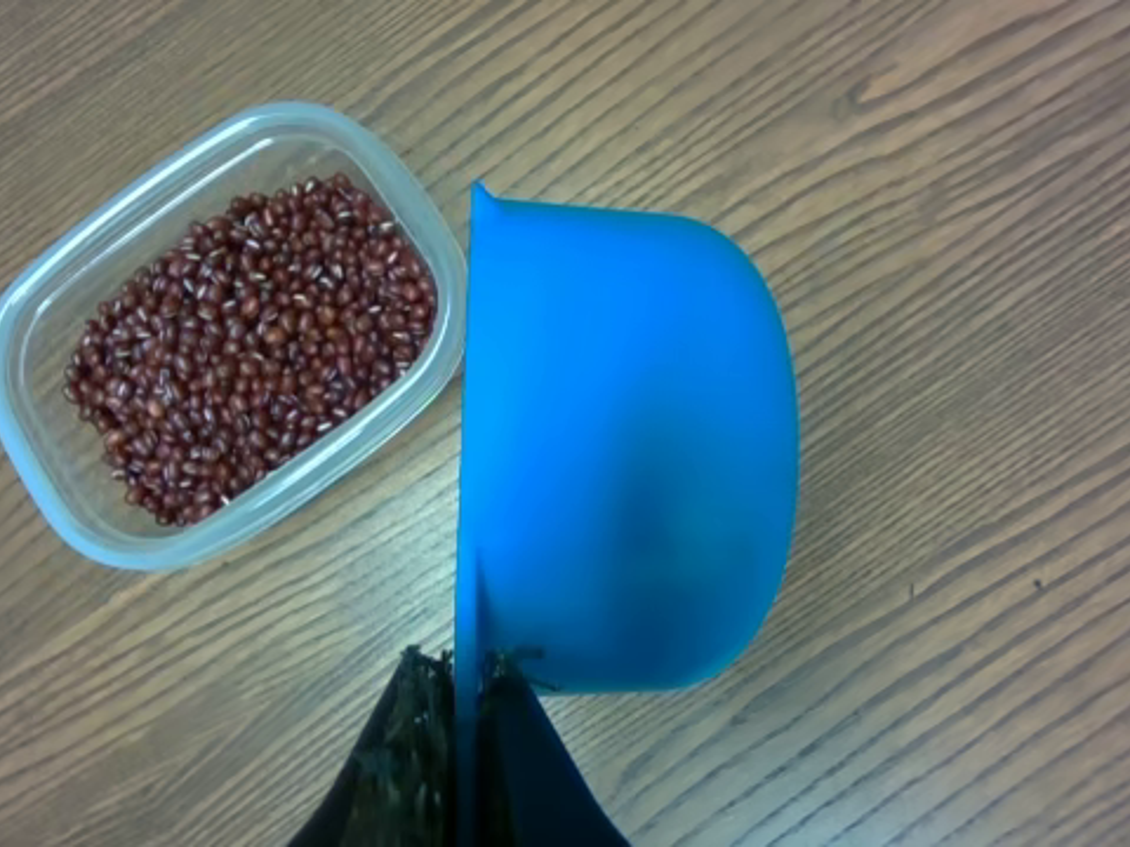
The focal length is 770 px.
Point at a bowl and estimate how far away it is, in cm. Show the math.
Location: (283, 142)
Edge pixels: (25, 483), (425, 192)
Size in pixels = √((425 - 25)² + (483 - 192)²) = 495 px
True size ≈ 16.1 cm
Distance from the camera = focal length · true size / size in pixels = 770 · 16.1 / 495 = 25.0 cm
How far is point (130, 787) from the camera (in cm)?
31.1
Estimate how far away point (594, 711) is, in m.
0.291
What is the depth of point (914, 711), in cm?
27.7
